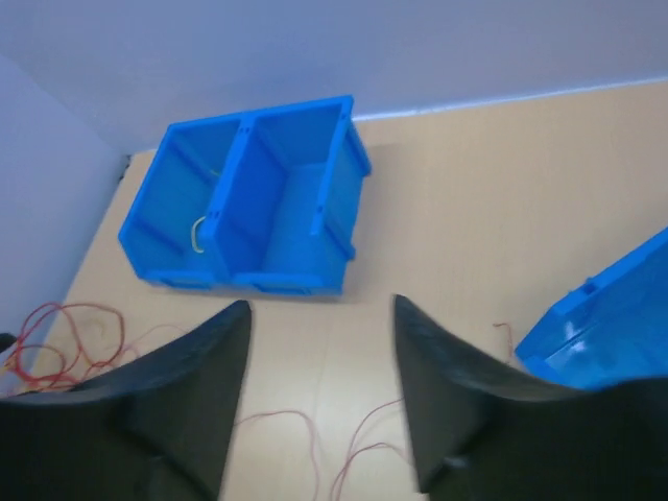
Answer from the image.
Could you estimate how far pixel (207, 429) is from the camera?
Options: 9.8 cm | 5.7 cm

9.8 cm

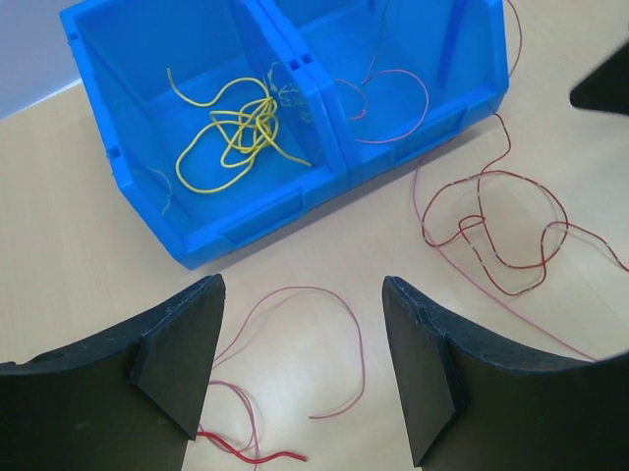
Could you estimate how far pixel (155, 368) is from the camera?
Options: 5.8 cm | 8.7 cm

8.7 cm

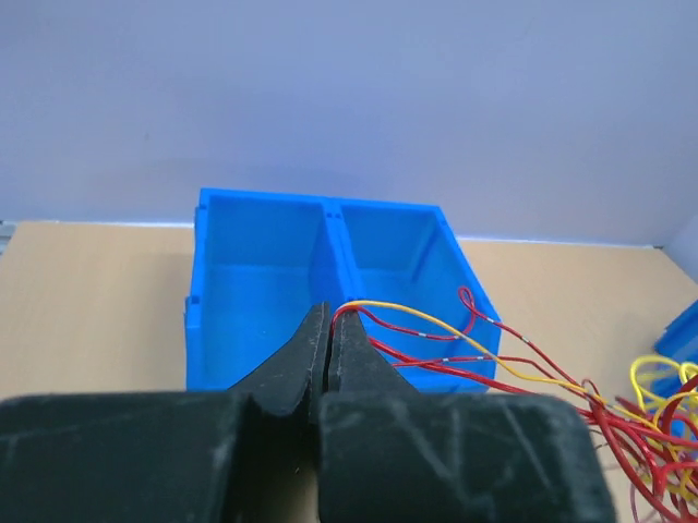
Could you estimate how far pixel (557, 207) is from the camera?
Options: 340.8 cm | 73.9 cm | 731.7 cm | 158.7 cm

73.9 cm

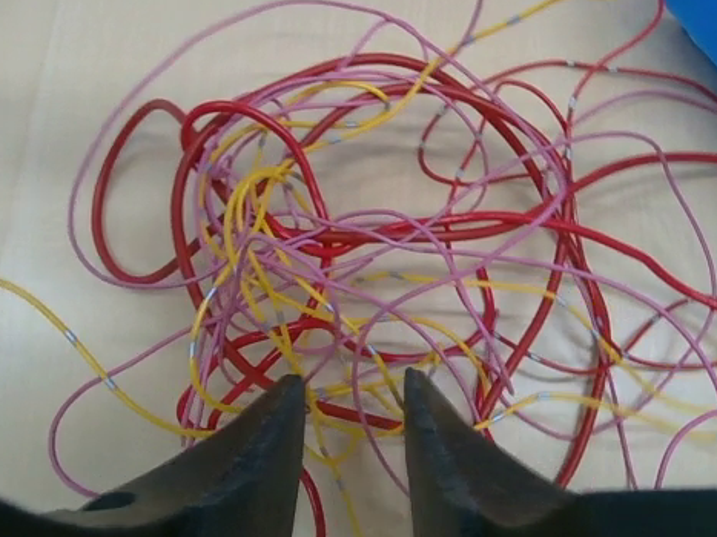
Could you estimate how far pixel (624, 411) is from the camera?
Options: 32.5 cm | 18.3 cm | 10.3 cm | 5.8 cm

18.3 cm

